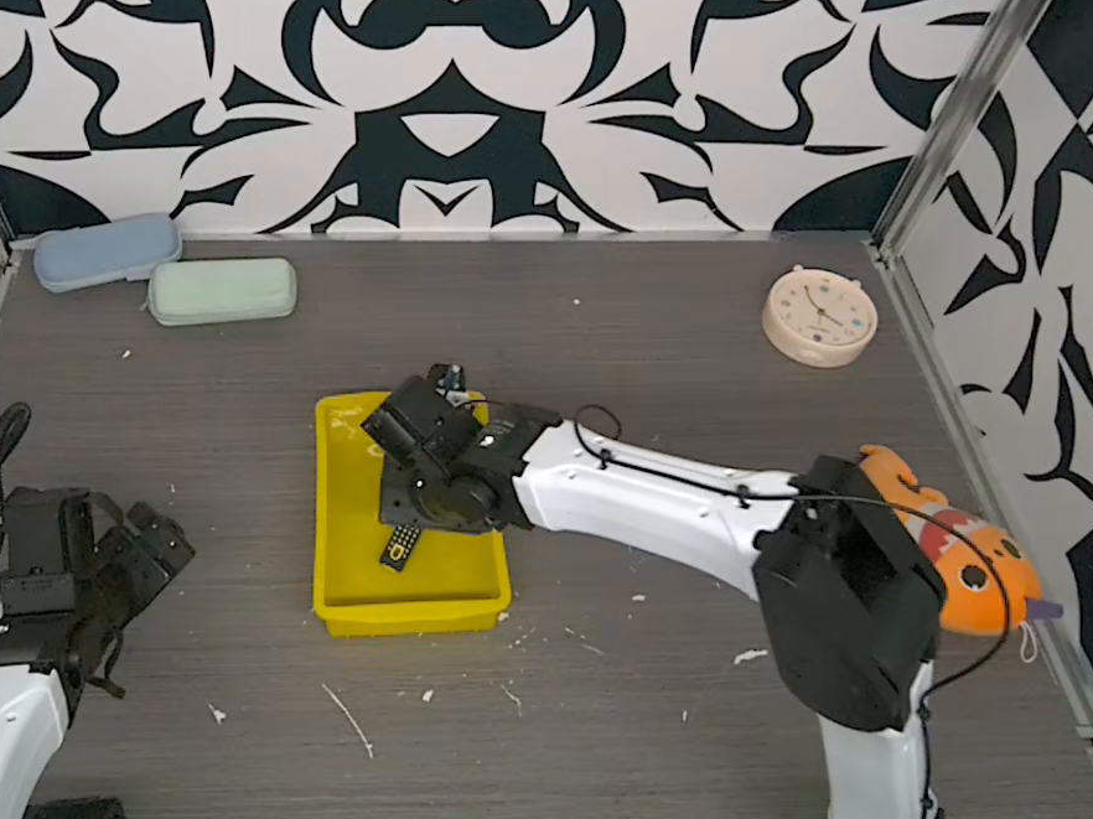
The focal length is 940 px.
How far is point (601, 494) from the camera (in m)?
0.595
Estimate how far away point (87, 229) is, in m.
1.204
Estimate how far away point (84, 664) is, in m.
0.629
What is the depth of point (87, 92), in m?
1.106
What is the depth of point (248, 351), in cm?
114.3
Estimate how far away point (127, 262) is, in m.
1.175
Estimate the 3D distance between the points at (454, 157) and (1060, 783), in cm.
87.6
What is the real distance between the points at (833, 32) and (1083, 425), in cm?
48.5
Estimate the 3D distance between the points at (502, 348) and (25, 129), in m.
0.642
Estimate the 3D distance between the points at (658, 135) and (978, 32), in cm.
35.6
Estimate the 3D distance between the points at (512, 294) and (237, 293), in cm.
34.1
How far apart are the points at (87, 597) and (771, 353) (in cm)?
81.1
